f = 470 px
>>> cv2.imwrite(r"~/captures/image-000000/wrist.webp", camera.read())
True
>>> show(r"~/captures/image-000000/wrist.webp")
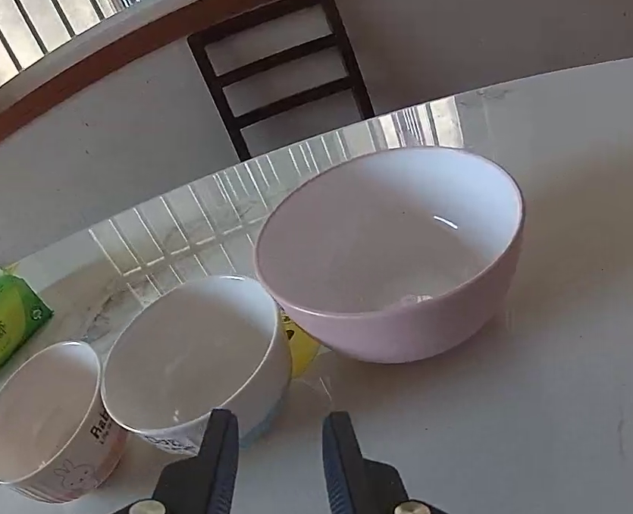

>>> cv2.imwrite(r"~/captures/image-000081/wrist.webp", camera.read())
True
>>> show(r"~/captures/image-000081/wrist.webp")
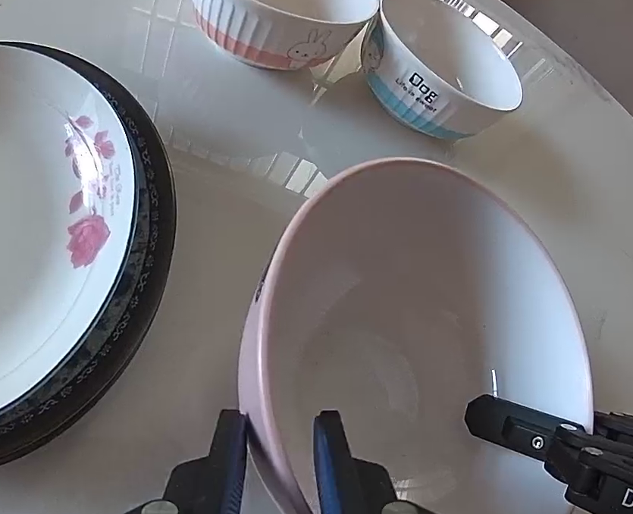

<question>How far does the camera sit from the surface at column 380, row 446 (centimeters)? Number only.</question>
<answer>17.7</answer>
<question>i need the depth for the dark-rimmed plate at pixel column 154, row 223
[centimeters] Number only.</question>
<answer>16.2</answer>
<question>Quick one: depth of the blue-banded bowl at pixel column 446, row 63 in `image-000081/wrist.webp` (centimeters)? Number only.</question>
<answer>31.5</answer>
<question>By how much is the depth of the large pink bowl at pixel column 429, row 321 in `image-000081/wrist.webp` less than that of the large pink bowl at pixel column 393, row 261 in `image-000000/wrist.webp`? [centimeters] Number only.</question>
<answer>11.2</answer>
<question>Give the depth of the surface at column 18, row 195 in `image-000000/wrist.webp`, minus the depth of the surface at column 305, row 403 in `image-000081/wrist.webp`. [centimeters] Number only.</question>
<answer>88.9</answer>
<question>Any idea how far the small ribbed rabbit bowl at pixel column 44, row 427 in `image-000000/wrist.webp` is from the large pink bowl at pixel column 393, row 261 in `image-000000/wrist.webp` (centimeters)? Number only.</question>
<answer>27.2</answer>
